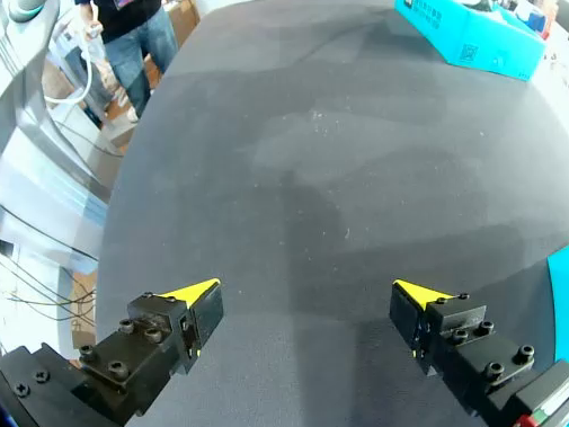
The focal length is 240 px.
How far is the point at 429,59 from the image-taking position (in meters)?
0.339

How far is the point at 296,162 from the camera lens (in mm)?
284

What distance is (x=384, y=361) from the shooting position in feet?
0.599

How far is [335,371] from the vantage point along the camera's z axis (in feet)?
0.618

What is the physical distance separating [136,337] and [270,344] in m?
0.179

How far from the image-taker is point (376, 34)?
1.294 feet

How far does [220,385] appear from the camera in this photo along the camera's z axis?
0.644 ft

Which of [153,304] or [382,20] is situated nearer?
[153,304]

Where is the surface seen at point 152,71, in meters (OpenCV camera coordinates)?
(-1.155, -1.161, 1.514)

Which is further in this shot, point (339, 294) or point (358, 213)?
point (358, 213)

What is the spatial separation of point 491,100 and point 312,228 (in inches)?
16.65

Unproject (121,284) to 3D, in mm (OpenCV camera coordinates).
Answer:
(-225, 100, 258)

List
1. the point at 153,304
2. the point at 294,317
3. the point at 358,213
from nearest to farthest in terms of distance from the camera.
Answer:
the point at 153,304, the point at 294,317, the point at 358,213

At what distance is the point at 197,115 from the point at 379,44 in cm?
39.2

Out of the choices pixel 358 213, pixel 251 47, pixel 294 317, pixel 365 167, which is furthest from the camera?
pixel 251 47

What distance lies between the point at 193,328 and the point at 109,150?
52.89 inches

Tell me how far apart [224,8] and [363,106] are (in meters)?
0.779

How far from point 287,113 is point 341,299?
256 mm

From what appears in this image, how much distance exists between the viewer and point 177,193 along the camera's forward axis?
11.69 inches

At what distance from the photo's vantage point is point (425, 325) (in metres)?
0.068

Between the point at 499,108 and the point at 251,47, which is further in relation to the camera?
the point at 251,47

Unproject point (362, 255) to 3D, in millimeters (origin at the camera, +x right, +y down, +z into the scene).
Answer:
(78, 43, 228)

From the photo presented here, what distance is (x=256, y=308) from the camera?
22.6cm
